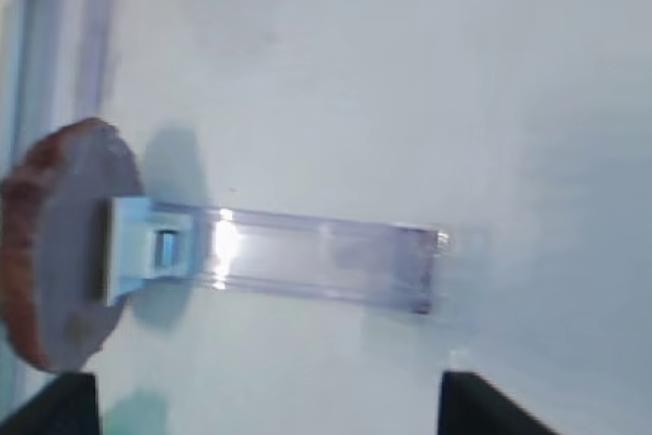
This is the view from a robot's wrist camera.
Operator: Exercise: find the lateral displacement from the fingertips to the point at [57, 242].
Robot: left 6.6 cm
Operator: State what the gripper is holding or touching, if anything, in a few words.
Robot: Nothing visible between the fingers
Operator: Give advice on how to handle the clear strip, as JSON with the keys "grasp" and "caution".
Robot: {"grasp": "close the fingers gently across its long sides", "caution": "lift slowly, since it looks joined to other parts at one end"}
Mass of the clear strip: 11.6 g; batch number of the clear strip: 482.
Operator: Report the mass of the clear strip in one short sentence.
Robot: The clear strip has a mass of 11.6 g.
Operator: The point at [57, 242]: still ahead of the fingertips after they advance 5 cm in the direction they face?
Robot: yes
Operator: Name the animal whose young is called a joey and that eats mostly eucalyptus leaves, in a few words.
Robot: The koala
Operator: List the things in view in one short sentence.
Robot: A brown and grey rounded piece, a pale clip-like part and a clear plastic strip are on a white surface, with two dark gripper tips at the bottom edge.
